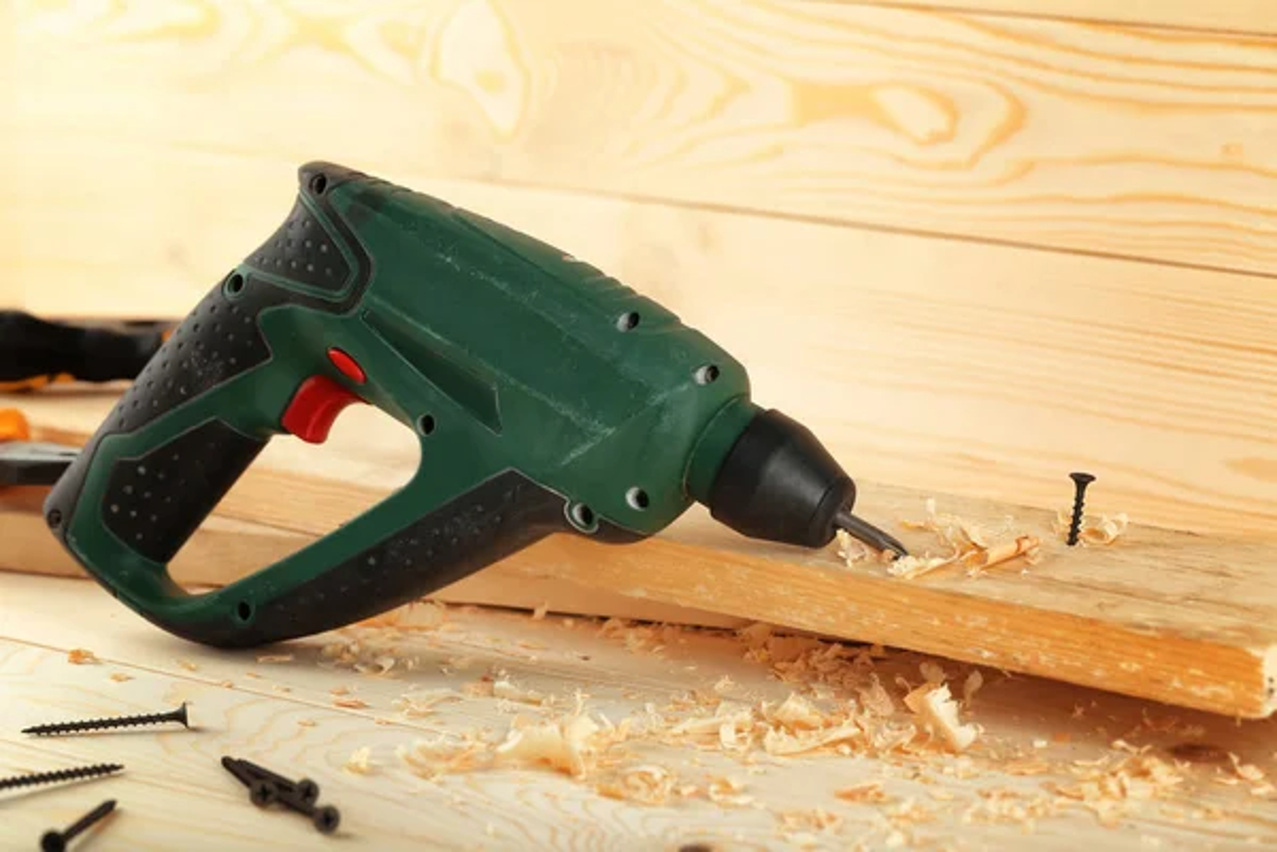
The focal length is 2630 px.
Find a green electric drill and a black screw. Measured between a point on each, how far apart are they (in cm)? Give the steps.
Green electric drill: at (473, 399), depth ≈ 89.3 cm
Black screw: at (113, 723), depth ≈ 87.4 cm
Difference in the image plane ≈ 16.0 cm
Depth difference = 89.3 − 87.4 = 1.9 cm
Total distance = √(difference in the image plane² + depth difference²) = √(16.0² + 1.9²) = 16.1 cm
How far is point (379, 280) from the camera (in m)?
0.902
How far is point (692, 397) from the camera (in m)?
0.866
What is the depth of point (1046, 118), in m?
1.073
